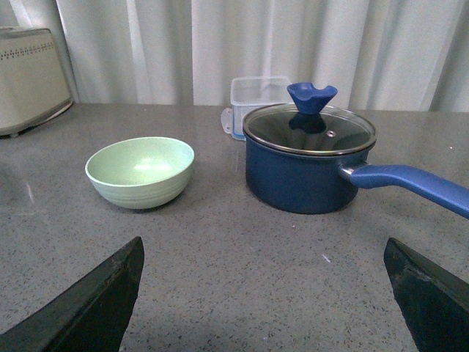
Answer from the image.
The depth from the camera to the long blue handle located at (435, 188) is 9.7 in.
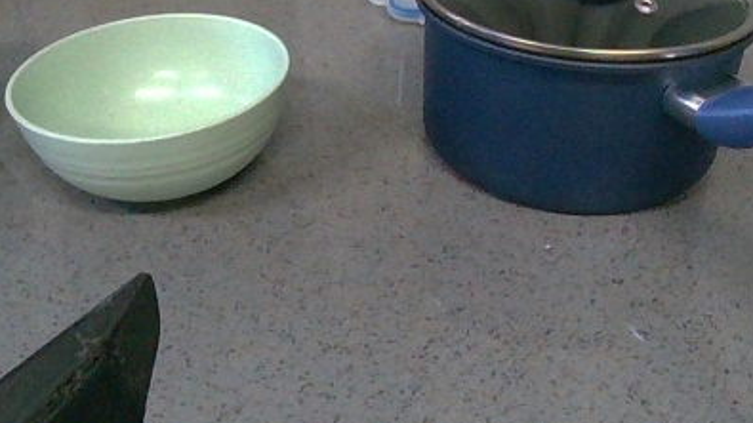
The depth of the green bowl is 17.0 in.
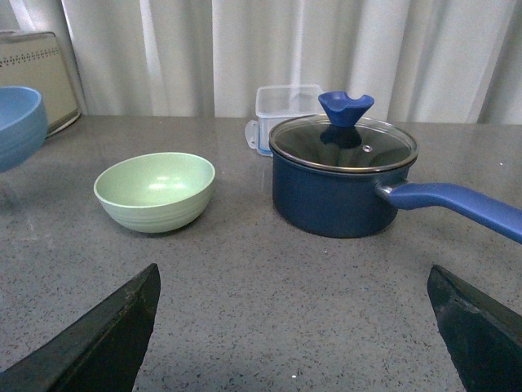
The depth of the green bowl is 17.0 in.
